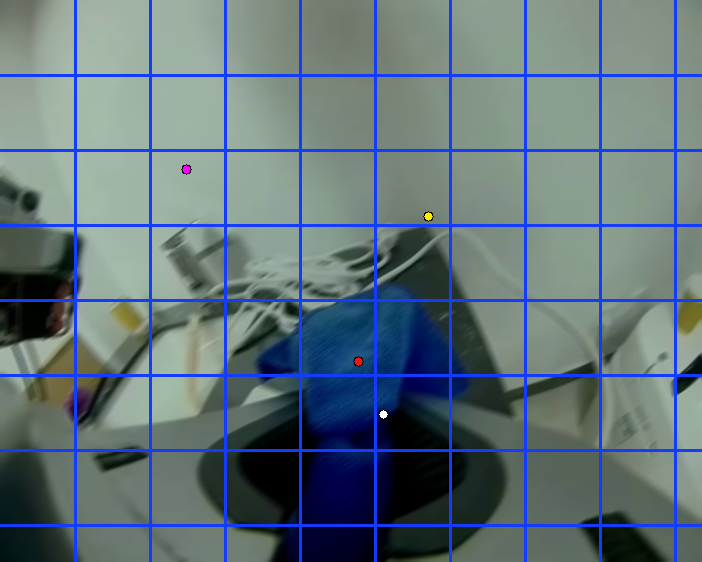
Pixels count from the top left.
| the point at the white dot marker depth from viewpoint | 7.7 cm. |
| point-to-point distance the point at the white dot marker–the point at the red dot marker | 2.4 cm. |
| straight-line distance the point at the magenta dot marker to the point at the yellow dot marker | 52.3 cm. |
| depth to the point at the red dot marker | 8.7 cm. |
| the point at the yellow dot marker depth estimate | 38.1 cm. |
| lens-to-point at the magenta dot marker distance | 38.2 cm. |
